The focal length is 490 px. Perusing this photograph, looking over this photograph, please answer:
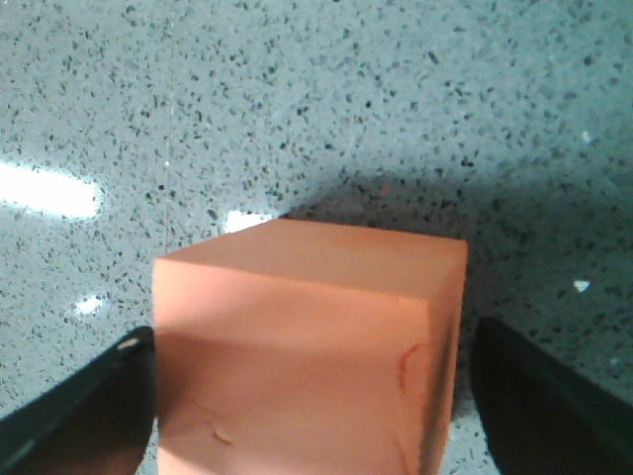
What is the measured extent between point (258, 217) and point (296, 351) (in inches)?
3.11

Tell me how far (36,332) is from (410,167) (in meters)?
0.177

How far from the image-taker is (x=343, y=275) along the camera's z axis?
0.314ft

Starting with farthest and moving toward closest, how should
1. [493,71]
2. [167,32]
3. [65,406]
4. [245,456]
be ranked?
[167,32], [493,71], [245,456], [65,406]

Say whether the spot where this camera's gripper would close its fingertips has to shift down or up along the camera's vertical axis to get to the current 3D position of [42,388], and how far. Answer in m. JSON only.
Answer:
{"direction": "down", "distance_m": 0.040}

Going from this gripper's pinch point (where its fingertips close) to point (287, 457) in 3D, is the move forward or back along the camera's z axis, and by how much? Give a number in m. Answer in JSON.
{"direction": "back", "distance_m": 0.020}

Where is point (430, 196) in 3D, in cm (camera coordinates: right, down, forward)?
(3.4, -0.9, 14.3)

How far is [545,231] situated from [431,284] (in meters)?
0.058

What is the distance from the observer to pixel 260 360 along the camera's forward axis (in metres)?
0.095

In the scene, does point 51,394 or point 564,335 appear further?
point 564,335

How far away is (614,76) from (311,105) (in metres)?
0.081

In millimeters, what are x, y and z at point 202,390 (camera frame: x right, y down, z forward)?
(-23, 34, 101)

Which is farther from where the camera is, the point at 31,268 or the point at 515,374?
the point at 31,268

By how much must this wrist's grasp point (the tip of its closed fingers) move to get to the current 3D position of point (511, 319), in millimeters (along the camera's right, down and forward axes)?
(54, -5, 24)

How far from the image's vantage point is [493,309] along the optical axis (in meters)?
0.142

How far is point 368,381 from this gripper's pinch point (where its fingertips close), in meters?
0.030

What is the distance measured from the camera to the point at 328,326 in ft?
0.292

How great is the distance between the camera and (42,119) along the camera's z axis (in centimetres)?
19.2

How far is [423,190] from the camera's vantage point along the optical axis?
143mm

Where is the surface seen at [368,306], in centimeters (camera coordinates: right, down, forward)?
(1.0, 1.4, 8.6)

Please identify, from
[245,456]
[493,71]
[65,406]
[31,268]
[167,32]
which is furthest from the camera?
[31,268]

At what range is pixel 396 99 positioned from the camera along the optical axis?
0.142 metres

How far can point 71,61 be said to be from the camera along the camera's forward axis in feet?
0.599

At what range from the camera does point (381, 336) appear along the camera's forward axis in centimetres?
8.6

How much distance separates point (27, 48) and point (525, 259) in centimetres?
19.4

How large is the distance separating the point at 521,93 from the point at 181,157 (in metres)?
0.111

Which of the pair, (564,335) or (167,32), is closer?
(564,335)
